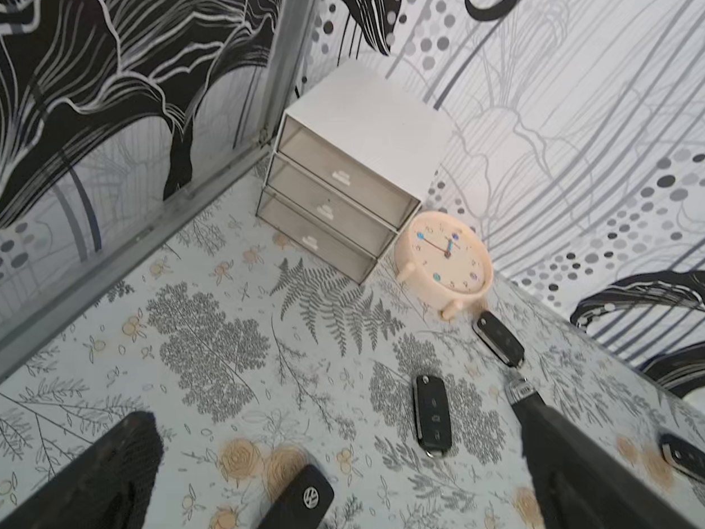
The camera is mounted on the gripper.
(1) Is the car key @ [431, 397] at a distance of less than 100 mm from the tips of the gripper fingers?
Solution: No
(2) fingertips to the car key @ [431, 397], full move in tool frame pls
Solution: 98 mm to the right / 243 mm down / 199 mm forward
